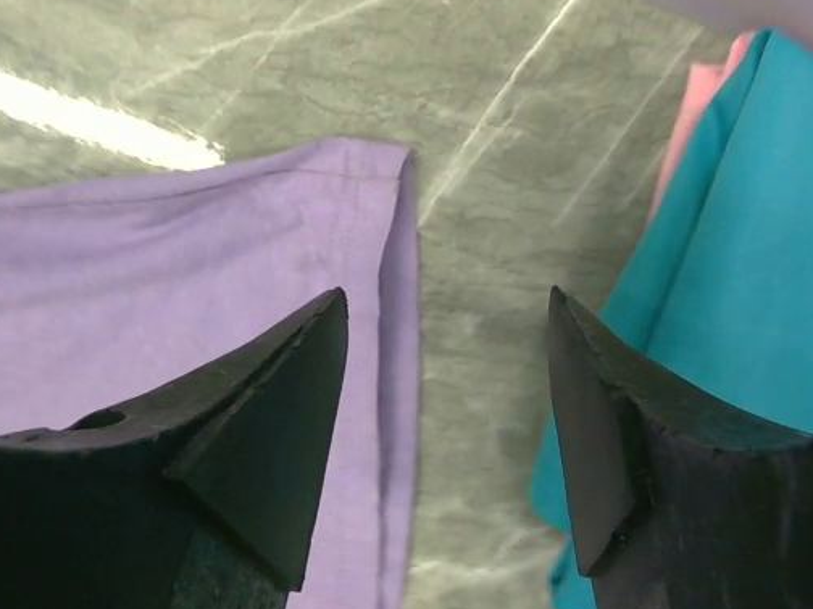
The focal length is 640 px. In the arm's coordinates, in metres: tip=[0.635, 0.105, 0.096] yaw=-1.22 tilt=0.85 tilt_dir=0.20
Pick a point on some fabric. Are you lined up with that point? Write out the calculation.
Fabric: at (794, 279)
Where the gripper would land if it went straight down: (419, 274)
Gap right in the picture ≈ 0.120 m
Gap up in the picture ≈ 0.000 m
Picture right, in the arm's axes = (cos(yaw), sin(yaw)) = (cos(-1.22), sin(-1.22)) = (0.344, -0.939)
Picture up, in the arm's axes = (-sin(yaw), cos(yaw)) = (0.939, 0.344)
Move = gap right × picture right + gap up × picture up = 0.120 × (0.344, -0.939) + 0.000 × (0.939, 0.344) = (0.041, -0.113) m
Target = tip + move = (0.635, 0.105) + (0.041, -0.113) = (0.676, -0.008) m
Length of the move = √(0.041² + (-0.113)²) = 0.120 m
Lined up (within 0.02 m)? 0.120 ≥ 0.02, so no
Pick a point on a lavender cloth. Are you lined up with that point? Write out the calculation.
Lavender cloth: at (87, 292)
Where the gripper would land if it went straight down: (419, 274)
Gap right in the picture ≈ -0.107 m
Gap up in the picture ≈ -0.004 m
Picture right, in the arm's axes = (cos(yaw), sin(yaw)) = (cos(-1.22), sin(-1.22)) = (0.344, -0.939)
Picture up, in the arm's axes = (-sin(yaw), cos(yaw)) = (0.939, 0.344)
Move = gap right × picture right + gap up × picture up = -0.107 × (0.344, -0.939) + (-0.004) × (0.939, 0.344) = (-0.041, 0.099) m
Target = tip + move = (0.635, 0.105) + (-0.041, 0.099) = (0.594, 0.204) m
Length of the move = √((-0.041)² + 0.099²) = 0.107 m
Lined up (within 0.02 m)? 0.107 ≥ 0.02, so no
